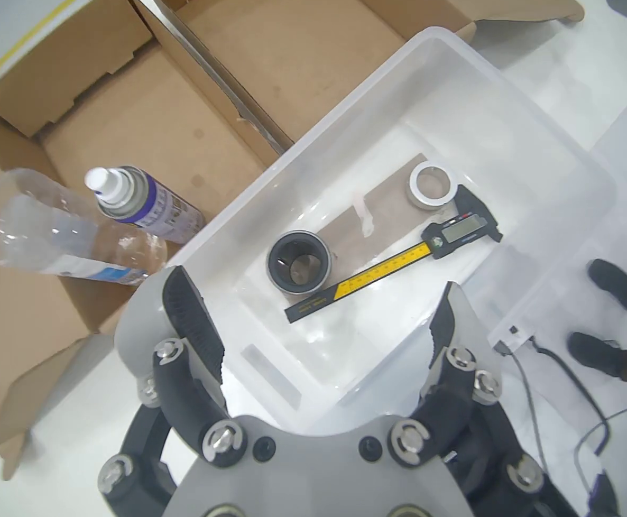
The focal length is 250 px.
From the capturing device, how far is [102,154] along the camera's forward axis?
0.991 ft

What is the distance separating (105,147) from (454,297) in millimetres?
401

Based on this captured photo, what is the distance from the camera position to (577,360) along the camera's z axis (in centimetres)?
82.0

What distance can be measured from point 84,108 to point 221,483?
448 millimetres

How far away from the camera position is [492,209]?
0.27 m

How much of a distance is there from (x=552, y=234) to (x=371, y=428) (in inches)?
9.82

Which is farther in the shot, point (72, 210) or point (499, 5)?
point (499, 5)

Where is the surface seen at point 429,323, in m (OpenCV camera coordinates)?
(0.118, 0.066, 0.253)

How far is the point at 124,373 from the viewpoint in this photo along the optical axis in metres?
0.26

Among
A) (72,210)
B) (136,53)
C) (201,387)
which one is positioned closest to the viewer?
(201,387)

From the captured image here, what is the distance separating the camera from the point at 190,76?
300mm

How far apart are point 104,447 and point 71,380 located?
83 mm

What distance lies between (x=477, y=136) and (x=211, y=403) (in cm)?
30.6

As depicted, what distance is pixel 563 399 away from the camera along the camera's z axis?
812 millimetres

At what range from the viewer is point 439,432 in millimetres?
62

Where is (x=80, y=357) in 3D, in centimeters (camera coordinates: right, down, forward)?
(-26.3, 11.1, 26.8)

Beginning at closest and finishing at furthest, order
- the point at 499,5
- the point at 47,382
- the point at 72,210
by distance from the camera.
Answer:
the point at 72,210
the point at 47,382
the point at 499,5

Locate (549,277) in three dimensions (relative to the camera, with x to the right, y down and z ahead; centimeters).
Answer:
(16.1, 1.3, 16.3)

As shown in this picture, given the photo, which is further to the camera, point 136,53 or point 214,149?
point 136,53

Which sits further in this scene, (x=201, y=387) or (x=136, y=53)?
(x=136, y=53)

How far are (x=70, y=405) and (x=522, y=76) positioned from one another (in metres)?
0.66

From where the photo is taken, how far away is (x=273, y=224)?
0.846 feet

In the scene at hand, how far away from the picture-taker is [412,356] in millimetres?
245
